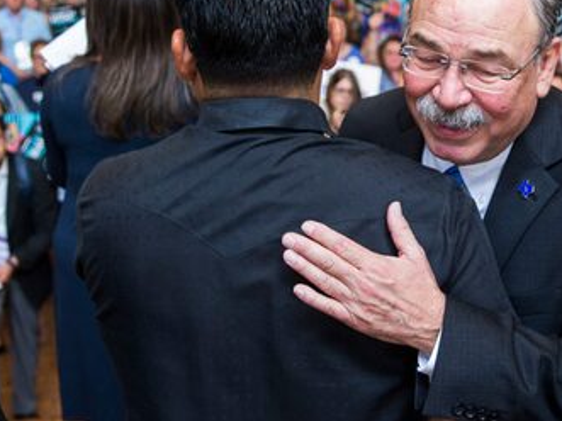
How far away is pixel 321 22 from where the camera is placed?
4.66 feet

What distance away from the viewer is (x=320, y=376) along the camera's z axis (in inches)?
54.2

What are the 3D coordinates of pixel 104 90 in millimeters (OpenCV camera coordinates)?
(-478, -332, 2753)

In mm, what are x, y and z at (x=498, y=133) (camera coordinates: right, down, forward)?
(385, -136, 1683)

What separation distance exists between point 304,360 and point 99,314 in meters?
0.35

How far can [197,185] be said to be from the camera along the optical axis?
1378mm

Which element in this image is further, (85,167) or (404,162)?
(85,167)

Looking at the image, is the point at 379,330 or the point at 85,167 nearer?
the point at 379,330

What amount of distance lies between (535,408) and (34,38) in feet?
28.5

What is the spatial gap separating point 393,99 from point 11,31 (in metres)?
8.21

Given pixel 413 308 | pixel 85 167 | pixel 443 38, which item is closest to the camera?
pixel 413 308

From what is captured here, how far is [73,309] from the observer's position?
3.05m

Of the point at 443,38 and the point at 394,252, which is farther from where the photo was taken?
the point at 443,38

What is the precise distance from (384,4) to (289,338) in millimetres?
6472

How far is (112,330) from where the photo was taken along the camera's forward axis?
1.51 metres

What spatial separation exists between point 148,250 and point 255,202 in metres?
0.17

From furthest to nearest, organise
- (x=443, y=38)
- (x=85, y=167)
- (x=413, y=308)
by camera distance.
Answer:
(x=85, y=167) > (x=443, y=38) > (x=413, y=308)

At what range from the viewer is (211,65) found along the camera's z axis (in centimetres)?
143

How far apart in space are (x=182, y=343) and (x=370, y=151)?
0.38 m

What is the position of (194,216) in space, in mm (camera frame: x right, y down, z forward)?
(-115, 7, 1366)

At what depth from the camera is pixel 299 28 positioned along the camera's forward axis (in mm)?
1393

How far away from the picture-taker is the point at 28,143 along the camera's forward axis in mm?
5619

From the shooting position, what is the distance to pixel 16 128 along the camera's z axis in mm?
5791
